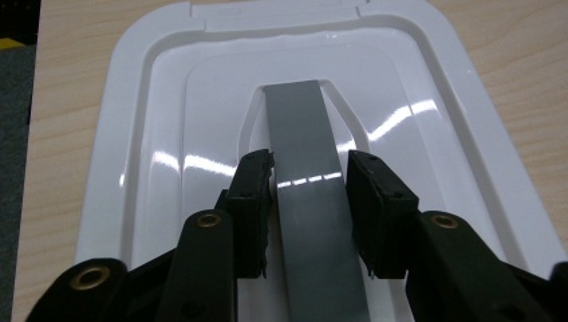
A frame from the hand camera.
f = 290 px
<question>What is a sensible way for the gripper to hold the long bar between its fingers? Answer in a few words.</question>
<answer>Squeeze gently from both sides</answer>
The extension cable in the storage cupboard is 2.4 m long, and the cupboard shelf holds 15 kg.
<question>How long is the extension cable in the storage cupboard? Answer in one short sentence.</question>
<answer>The extension cable is 2.4 m long.</answer>
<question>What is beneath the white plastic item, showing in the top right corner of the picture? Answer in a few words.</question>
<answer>A pale wooden surface</answer>
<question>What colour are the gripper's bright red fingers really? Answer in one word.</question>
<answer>Black</answer>
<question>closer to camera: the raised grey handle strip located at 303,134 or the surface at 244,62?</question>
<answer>the raised grey handle strip located at 303,134</answer>
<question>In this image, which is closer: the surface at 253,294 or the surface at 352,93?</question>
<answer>the surface at 253,294</answer>
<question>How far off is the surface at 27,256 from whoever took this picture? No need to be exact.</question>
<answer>11 cm</answer>
